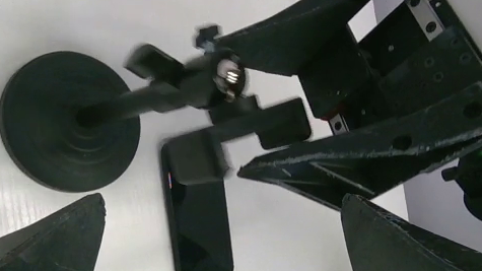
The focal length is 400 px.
the phone seen at column 196, row 207 horizontal side vs hand	left
depth reading for the phone seen at column 196, row 207	15.4 inches
